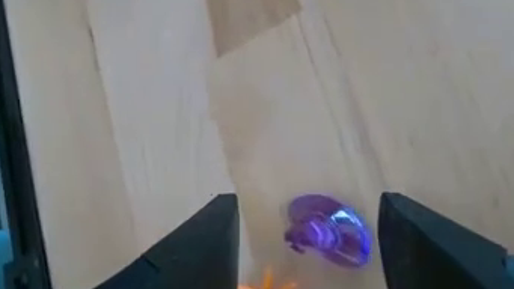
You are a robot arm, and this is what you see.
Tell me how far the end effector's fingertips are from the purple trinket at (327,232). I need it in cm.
2 cm
